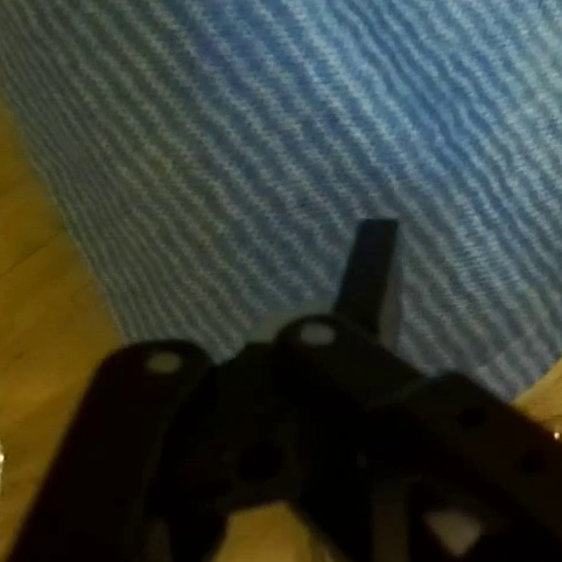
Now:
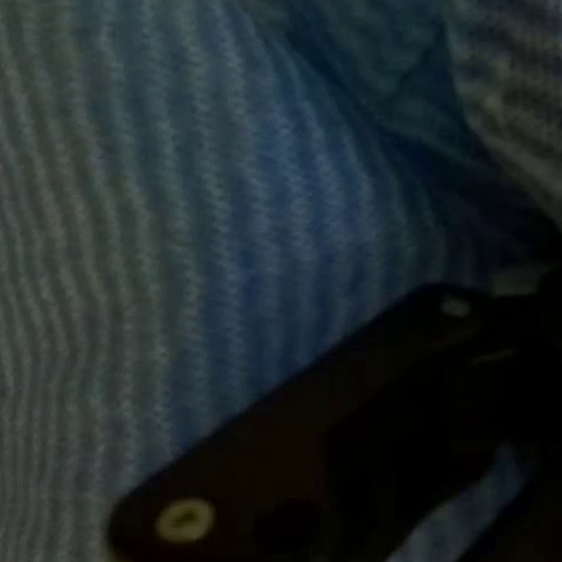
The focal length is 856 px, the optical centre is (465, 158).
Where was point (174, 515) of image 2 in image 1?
on the gripper
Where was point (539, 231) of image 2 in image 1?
moved
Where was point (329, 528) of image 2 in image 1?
on the gripper
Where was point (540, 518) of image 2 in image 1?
on the gripper
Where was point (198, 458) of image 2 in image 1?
on the gripper
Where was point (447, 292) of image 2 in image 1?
on the gripper
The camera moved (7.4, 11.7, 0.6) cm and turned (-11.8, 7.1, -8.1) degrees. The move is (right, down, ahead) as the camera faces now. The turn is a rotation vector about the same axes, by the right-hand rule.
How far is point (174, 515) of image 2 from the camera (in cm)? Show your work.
In image 1: it moves with the camera, so can't triangulate
Depth ≈ 8.3 cm
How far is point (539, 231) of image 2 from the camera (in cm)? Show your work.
In image 1: it moved, so can't triangulate
Depth ≈ 14.9 cm
